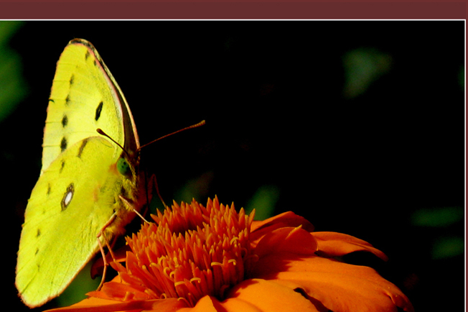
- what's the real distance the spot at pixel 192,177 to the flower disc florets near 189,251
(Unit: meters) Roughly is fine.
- approx. 0.04 m
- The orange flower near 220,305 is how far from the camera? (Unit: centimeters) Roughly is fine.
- approx. 8 cm
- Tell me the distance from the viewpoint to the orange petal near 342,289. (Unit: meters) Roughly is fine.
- approx. 0.08 m
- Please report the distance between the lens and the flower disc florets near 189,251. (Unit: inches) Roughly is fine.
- approx. 3 in
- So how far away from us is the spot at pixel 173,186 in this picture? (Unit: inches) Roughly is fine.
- approx. 5 in
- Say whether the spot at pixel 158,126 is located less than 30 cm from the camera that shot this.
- yes
